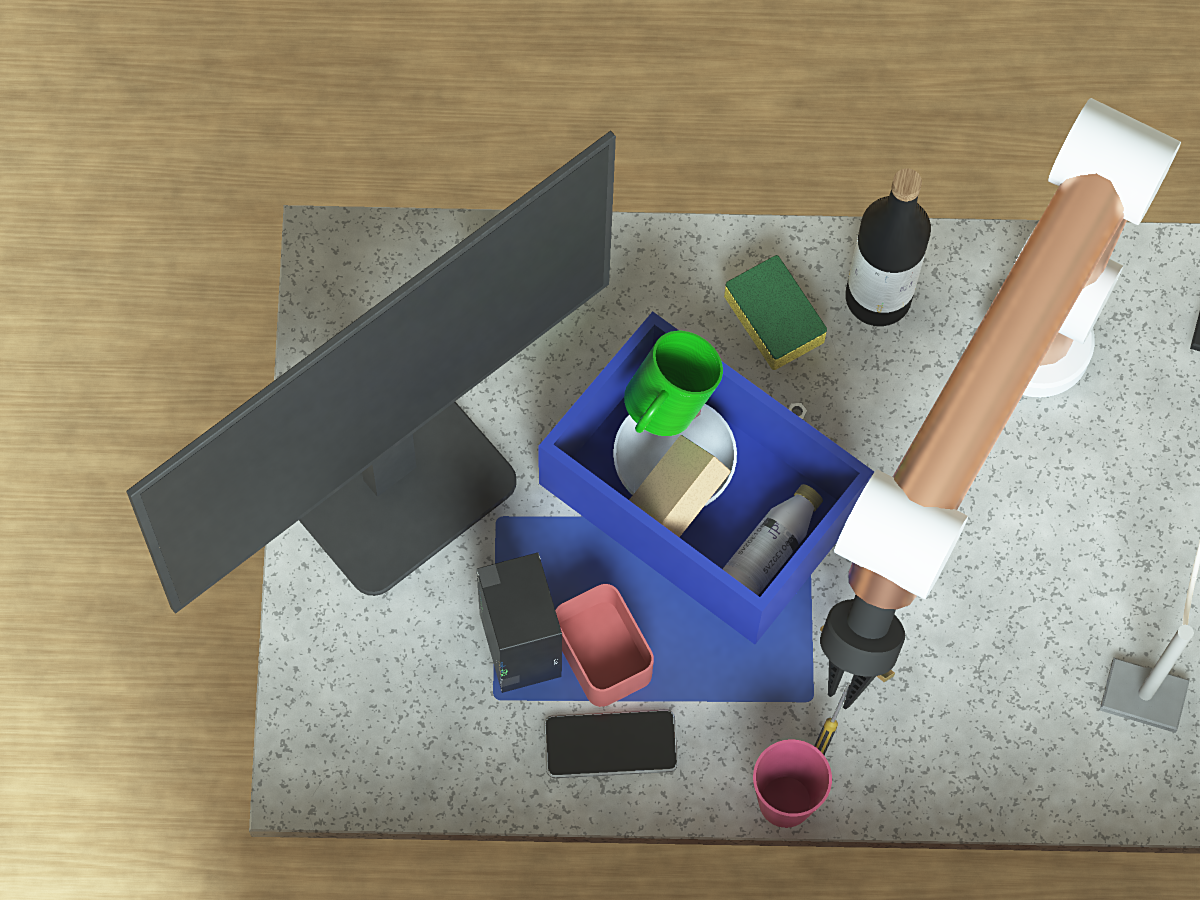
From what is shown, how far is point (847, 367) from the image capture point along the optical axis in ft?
11.40

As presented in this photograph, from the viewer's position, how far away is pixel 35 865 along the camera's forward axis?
3.92 m

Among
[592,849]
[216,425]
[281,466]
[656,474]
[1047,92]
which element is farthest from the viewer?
[1047,92]

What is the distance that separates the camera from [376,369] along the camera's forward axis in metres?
3.06

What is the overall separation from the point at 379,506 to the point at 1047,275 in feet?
2.60

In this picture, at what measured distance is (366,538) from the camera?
338.5 centimetres

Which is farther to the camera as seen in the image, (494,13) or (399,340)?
(494,13)

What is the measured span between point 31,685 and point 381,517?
0.82 m

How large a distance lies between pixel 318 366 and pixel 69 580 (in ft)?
4.01

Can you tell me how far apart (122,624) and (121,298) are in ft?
1.52

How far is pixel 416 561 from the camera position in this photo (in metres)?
3.38

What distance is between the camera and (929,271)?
3518mm

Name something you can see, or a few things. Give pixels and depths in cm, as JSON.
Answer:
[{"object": "box", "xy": [520, 622], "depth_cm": 319.5}, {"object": "monitor", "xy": [386, 407], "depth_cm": 316.3}]

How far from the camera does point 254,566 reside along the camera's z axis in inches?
160.19

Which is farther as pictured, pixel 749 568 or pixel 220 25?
pixel 220 25

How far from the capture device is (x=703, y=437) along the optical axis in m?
3.42

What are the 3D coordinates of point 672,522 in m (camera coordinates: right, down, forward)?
(0.077, 0.077, 3.297)

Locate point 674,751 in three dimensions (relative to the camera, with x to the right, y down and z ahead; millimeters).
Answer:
(80, 323, 3308)
